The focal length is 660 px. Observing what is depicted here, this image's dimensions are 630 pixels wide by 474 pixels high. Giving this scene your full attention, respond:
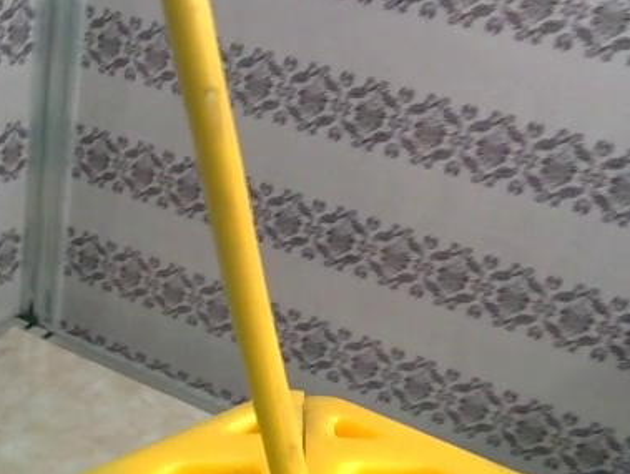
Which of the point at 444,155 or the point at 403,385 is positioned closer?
the point at 444,155

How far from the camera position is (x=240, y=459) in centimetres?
7.4

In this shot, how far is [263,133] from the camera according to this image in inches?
26.26

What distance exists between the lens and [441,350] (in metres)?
0.680

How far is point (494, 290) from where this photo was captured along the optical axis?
64.0 cm

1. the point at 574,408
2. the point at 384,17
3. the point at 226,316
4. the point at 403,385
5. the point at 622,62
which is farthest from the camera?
the point at 226,316

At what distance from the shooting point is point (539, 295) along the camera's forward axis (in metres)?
0.627

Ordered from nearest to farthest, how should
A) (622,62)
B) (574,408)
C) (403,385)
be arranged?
(622,62) → (574,408) → (403,385)

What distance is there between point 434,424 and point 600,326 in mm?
202

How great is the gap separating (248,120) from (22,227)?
0.316m

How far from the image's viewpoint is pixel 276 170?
2.215 ft

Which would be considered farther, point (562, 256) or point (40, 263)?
point (40, 263)

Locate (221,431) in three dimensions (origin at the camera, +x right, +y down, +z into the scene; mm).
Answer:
(-11, 23, 80)

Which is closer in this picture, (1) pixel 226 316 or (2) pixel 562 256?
(2) pixel 562 256

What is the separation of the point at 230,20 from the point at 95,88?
0.186 metres

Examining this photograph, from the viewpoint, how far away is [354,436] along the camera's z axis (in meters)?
0.082

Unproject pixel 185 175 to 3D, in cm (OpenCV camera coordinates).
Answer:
(-14.3, -6.8, 71.4)

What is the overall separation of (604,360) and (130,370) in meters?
0.517

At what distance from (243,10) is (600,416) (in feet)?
1.721

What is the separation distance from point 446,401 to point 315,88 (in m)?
0.350

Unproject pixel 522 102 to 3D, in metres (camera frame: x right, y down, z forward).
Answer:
(0.183, -0.119, 0.573)

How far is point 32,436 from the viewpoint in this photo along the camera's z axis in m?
0.622

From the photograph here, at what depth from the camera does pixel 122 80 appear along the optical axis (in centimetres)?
70.1
